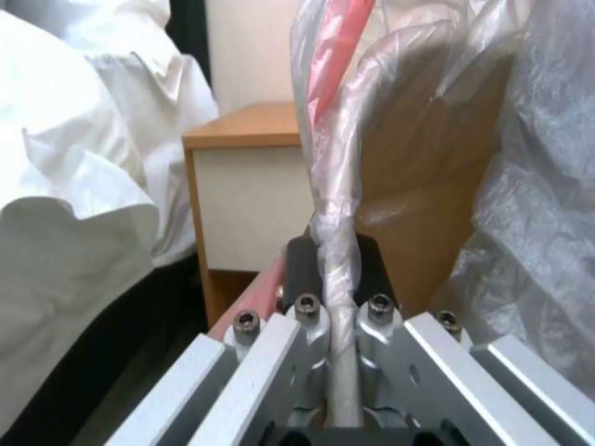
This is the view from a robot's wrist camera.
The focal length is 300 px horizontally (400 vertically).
Which one is more distant from the lens: the spot at pixel (160, 103) or the spot at pixel (467, 399)? the spot at pixel (160, 103)
How far back from the lens is the spot at pixel (16, 249) in cm? Close to 22.5 cm.
Where in the image can you see the nightstand? (248, 186)
